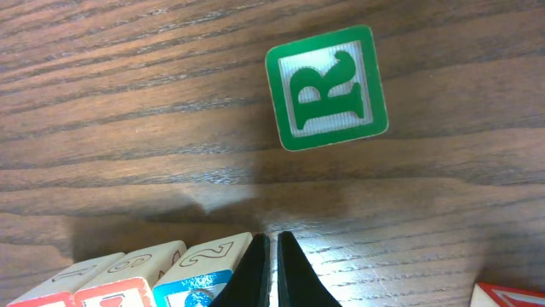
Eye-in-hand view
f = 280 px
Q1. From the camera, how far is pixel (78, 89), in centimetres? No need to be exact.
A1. 12

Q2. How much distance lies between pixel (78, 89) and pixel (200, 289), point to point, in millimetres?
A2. 100

